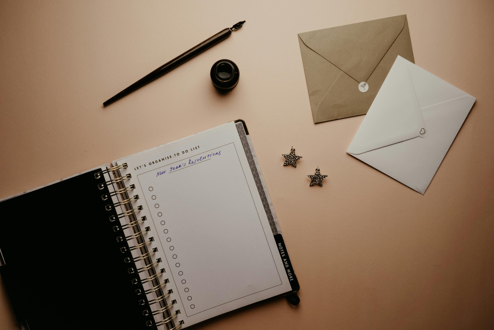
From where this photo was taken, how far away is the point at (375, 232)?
The range from the camera to the point at (375, 232) is 35.9 centimeters.
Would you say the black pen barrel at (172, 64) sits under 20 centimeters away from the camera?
No.
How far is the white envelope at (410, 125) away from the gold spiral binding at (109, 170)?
The gold spiral binding at (109, 170) lies at a distance from the white envelope at (410, 125) of about 35.2 centimeters.
